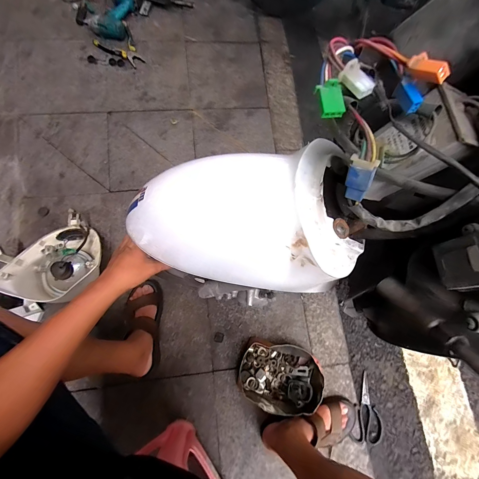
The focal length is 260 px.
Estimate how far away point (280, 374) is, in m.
0.694
